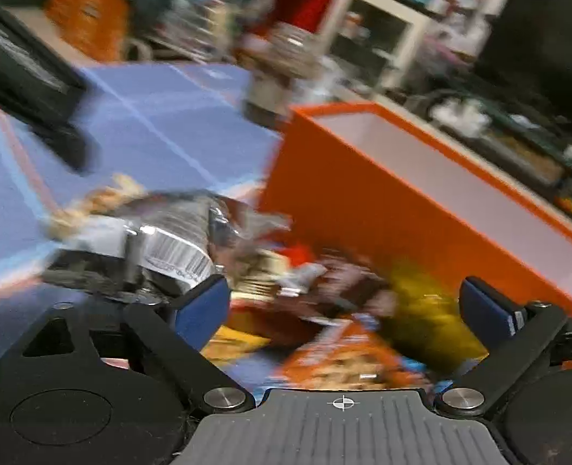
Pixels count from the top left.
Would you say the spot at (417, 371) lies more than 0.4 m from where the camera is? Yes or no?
no
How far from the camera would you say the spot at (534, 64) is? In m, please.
1.437 m
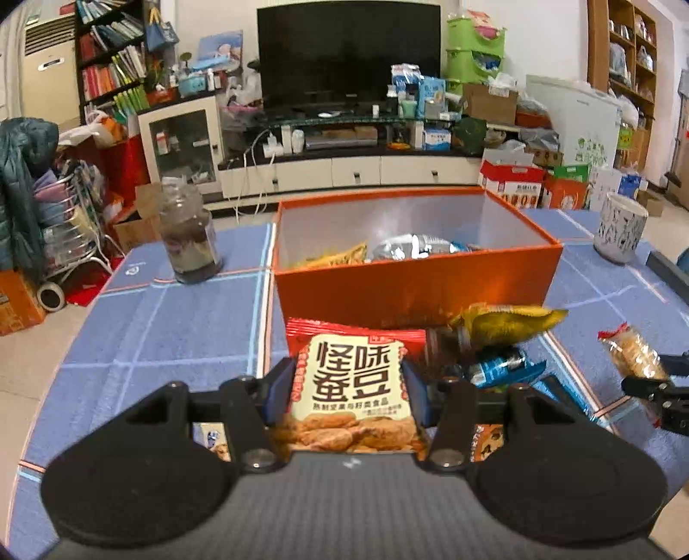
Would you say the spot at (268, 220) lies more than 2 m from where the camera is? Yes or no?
no
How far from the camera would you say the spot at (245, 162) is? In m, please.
1.441 m
